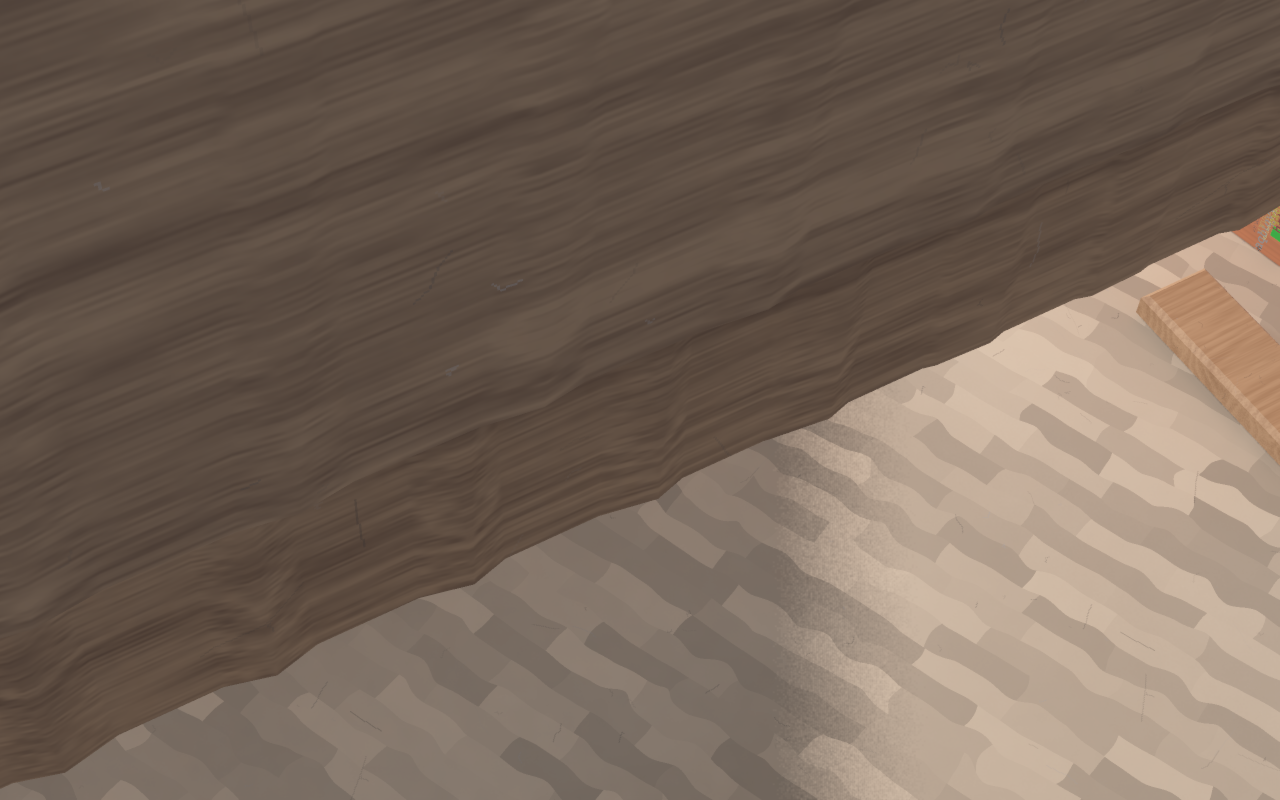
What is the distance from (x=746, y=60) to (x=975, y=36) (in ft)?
0.19

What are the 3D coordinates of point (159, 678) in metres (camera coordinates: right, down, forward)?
(-0.113, 0.066, 0.507)

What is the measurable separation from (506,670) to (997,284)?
0.684 feet

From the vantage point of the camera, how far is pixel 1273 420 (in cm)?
74.3

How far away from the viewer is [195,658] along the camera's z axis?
50.9cm

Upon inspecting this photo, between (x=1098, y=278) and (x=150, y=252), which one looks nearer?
(x=150, y=252)

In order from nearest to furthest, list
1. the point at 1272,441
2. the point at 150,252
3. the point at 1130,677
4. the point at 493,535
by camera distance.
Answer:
the point at 150,252
the point at 493,535
the point at 1130,677
the point at 1272,441

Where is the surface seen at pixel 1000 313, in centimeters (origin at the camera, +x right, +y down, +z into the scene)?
(10.0, -2.4, 59.4)

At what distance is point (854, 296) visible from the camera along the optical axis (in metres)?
0.54

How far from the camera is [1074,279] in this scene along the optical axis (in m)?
0.61

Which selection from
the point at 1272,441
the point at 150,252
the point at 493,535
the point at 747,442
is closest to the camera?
the point at 150,252

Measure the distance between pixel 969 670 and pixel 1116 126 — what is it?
0.25 m

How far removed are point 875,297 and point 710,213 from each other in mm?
136

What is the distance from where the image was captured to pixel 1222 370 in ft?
2.48

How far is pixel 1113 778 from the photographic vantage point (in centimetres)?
66.8

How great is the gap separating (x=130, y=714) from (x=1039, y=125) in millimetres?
252

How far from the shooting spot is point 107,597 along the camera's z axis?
47.2cm

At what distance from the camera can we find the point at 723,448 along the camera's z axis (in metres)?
0.57

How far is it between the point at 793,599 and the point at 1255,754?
15.3 centimetres

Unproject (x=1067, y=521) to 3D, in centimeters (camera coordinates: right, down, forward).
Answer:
(14.5, 4.1, 72.8)

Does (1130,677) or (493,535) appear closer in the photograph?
(493,535)

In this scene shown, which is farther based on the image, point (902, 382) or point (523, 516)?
point (902, 382)

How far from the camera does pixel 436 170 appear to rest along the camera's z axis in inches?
14.76
